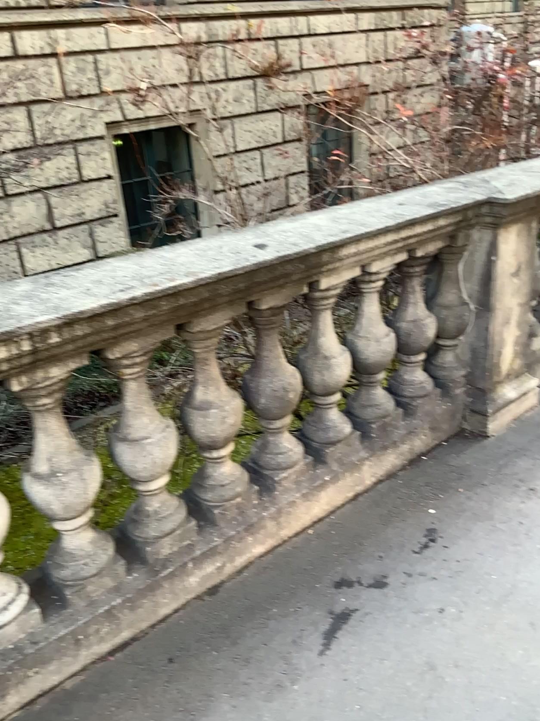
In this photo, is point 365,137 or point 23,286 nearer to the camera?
point 23,286

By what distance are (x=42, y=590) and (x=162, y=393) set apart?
2.18 feet

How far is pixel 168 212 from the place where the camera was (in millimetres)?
3443

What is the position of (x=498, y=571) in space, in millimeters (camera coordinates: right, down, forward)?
(732, 675, 2222)

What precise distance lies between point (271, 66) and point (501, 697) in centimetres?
207

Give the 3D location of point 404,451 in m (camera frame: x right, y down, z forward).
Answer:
(0.54, 0.36, 2.75)

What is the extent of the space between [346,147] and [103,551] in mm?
2144

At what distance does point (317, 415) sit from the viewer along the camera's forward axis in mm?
2540

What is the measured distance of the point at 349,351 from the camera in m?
2.59

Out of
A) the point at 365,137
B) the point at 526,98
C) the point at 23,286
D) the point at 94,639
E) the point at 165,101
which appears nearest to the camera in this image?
the point at 23,286

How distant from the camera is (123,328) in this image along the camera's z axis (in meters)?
1.71

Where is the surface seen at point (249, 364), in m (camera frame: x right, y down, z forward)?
(-0.07, 0.01, 2.25)

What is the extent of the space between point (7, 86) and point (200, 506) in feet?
4.57

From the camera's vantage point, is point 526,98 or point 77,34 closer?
point 77,34

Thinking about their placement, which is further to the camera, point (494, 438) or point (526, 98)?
point (526, 98)

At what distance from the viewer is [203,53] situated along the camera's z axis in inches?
99.6

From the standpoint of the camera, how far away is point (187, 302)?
5.94ft

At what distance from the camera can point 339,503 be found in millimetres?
2529

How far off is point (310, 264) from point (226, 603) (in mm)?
1073

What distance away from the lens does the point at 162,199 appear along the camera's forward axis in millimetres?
3421

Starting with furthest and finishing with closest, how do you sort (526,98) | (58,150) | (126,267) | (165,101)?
(526,98), (165,101), (58,150), (126,267)

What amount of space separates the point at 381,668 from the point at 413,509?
74 cm

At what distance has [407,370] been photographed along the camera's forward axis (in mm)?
2815
